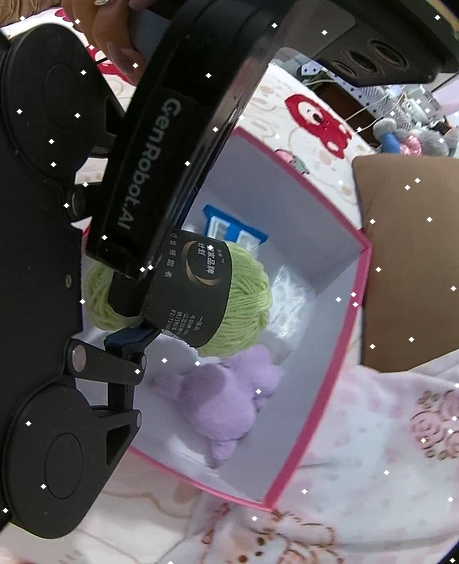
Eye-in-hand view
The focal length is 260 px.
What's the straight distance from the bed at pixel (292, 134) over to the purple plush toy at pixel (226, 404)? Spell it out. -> fifty-four centimetres
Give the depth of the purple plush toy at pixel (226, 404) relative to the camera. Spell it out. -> twenty-one centimetres
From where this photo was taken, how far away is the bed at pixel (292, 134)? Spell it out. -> forty-nine centimetres
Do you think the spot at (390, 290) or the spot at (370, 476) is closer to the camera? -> the spot at (370, 476)
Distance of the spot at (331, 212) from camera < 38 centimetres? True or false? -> true
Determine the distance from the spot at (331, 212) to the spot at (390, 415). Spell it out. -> twenty-two centimetres
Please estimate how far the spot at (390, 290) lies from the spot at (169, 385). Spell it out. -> thirty-two centimetres
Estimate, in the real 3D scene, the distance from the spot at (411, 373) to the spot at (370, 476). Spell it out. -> eleven centimetres
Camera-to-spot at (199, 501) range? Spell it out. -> nineteen centimetres
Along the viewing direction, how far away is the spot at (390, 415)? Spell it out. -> seventeen centimetres
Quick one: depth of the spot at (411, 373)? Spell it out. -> nineteen centimetres
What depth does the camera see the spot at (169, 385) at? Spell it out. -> twenty-one centimetres
